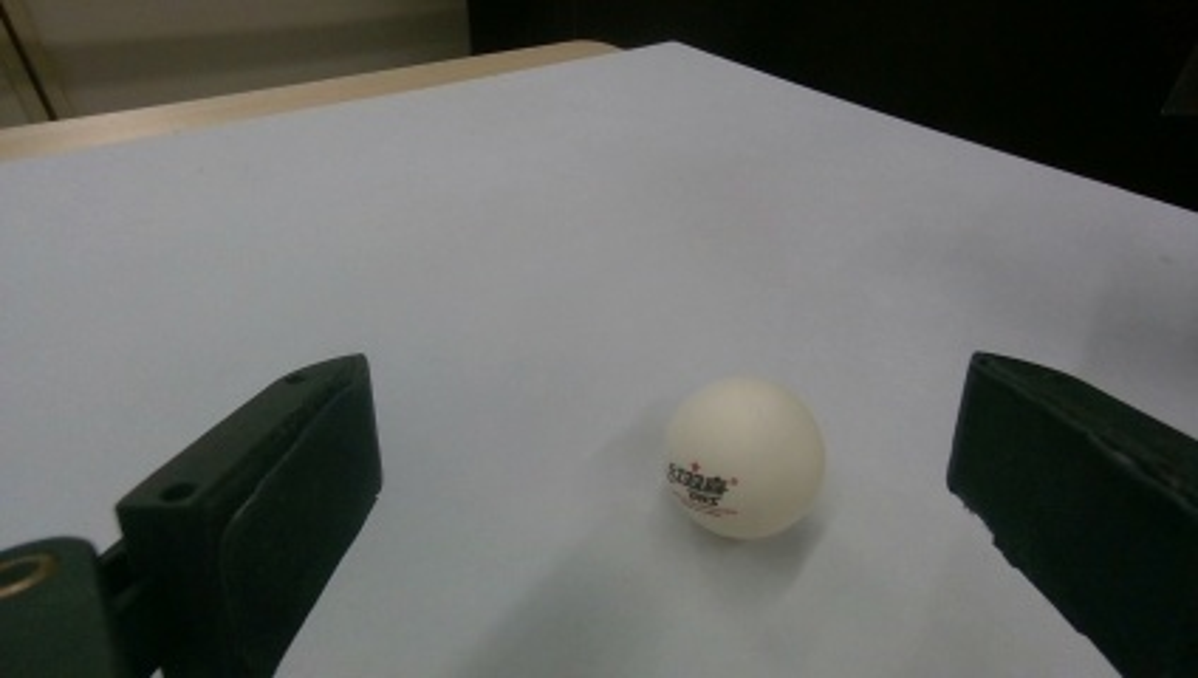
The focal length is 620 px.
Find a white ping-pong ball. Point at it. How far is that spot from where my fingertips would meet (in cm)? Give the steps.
Where the fingertips would meet: at (651, 380), depth: about 11.4 cm
White ping-pong ball: at (741, 436), depth: about 14.0 cm
Ahead = object depth - fingertip depth = 14.0 - 11.4 = 2.6 cm
Right of the fingertips: about 2.3 cm
Down from the fingertips: about 1.5 cm
Distance = sqrt(ahead^2 + right^2 + down^2) = sqrt(2.6^2 + 2.3^2 + 1.5^2) = 3.8 cm
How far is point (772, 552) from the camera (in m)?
0.159
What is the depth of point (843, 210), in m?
0.316
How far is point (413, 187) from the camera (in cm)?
28.7
